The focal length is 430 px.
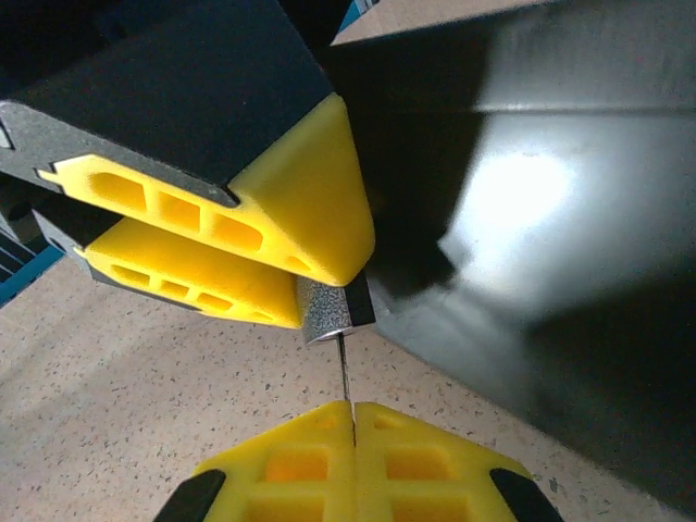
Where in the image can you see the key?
(345, 374)

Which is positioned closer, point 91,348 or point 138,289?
point 138,289

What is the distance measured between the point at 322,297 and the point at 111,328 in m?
0.329

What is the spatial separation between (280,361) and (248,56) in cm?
20.5

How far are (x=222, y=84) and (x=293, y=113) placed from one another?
14 millimetres

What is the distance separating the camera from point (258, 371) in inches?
10.36

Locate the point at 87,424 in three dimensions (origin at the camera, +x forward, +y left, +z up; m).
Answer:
(0.299, 0.186, -0.113)

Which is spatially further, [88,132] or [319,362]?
[319,362]

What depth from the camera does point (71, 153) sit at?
7.3 centimetres

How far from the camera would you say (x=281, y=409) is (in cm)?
23.9

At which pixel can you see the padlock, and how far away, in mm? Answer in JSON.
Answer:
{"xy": [333, 310], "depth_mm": 103}

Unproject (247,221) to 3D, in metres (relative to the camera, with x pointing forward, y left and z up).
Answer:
(0.082, 0.020, 0.009)

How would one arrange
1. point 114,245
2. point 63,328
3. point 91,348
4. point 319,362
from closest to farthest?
point 114,245 < point 319,362 < point 91,348 < point 63,328

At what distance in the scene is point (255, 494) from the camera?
58mm

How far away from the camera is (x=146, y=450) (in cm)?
26.1

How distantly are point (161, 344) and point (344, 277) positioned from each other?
271 mm

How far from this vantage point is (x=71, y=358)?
361 millimetres

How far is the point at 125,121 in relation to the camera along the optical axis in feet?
0.230

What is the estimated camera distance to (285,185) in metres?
0.081
